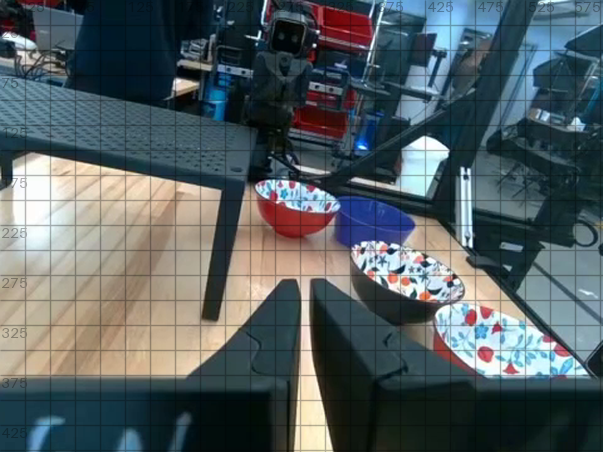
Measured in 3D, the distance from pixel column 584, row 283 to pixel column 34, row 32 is 4.00 m.
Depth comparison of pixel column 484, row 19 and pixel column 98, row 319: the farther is pixel column 484, row 19.
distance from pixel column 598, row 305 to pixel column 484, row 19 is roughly 2.63 m
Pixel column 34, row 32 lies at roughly 2.12 m from the camera.
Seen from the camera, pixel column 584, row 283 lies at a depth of 3.17 m.
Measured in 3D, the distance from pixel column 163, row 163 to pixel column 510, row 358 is 0.34 m.
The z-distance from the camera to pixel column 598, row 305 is 2.86 m.
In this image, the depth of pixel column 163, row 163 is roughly 0.29 m.
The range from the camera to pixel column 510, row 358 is 0.38 m.
